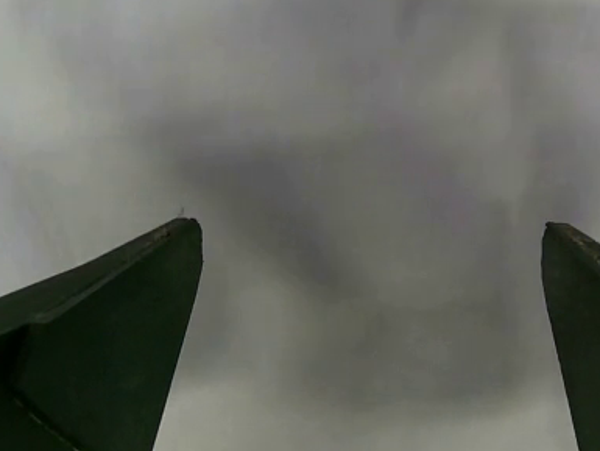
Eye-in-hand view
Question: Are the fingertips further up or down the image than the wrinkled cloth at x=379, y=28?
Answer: down

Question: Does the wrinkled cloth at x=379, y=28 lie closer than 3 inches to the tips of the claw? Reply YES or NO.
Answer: YES

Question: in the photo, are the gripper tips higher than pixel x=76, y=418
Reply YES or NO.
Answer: YES

